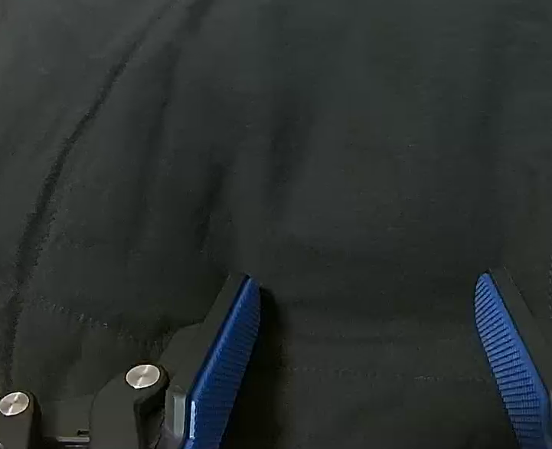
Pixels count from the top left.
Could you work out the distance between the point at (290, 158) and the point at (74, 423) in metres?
about 0.101 m

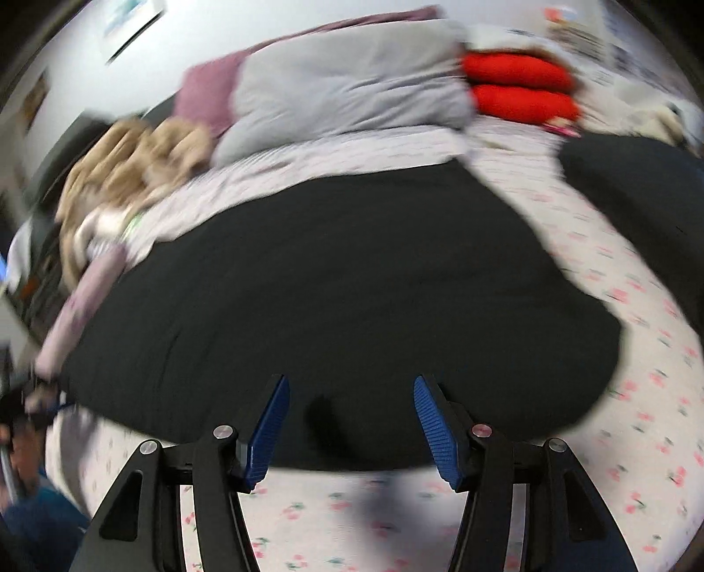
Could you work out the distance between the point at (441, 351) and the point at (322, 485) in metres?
about 0.111 m

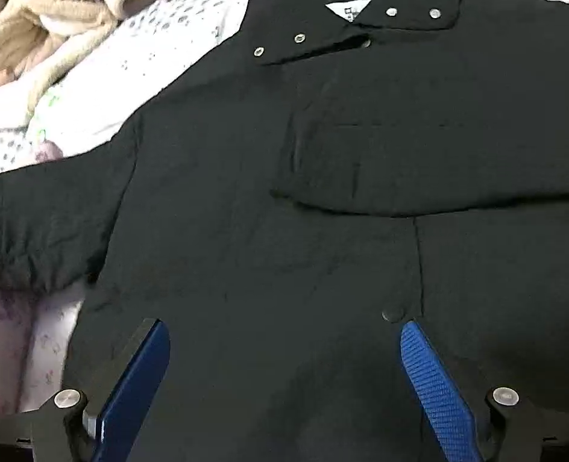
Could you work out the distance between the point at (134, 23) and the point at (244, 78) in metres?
about 0.421 m

